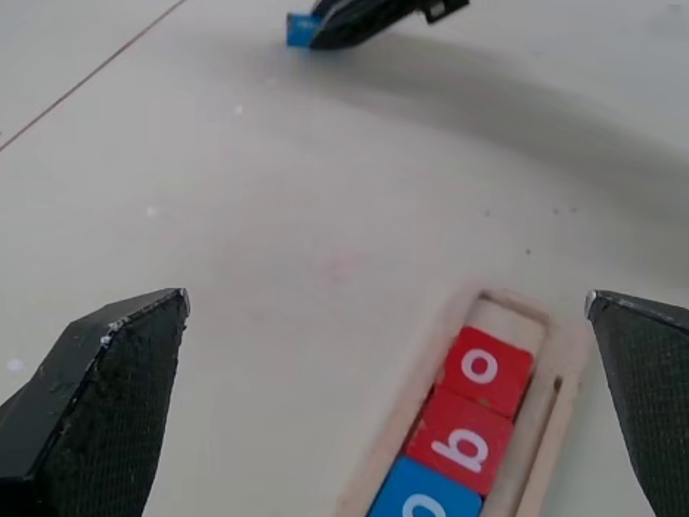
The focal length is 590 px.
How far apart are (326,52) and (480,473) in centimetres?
27.0

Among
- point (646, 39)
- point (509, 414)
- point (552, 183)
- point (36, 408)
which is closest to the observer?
point (36, 408)

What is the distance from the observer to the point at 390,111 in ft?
1.097

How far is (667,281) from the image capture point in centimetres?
26.8

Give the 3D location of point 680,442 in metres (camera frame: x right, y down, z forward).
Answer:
(0.043, 0.024, 0.074)

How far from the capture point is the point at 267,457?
0.655 ft

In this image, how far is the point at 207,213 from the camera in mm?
273

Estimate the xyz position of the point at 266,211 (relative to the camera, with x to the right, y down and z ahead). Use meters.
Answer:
(-0.037, -0.022, 0.278)

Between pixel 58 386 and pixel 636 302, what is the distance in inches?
3.23

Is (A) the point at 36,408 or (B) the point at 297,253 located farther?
(B) the point at 297,253

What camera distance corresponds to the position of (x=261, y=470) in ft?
0.644

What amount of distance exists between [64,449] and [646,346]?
77mm

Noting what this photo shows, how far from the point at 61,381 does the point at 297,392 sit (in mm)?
157

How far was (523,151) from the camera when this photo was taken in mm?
323

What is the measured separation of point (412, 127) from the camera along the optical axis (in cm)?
32.8

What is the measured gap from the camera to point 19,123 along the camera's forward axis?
0.303 meters

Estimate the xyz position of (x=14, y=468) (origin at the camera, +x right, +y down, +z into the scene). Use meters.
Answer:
(-0.032, 0.021, 0.056)

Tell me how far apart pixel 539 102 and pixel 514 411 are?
216 mm

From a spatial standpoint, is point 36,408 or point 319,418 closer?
point 36,408

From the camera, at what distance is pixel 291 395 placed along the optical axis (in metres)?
0.217

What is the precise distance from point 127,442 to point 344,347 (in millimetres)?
161

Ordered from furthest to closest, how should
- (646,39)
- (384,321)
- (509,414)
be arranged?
(646,39)
(384,321)
(509,414)

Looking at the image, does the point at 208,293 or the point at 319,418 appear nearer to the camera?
the point at 319,418
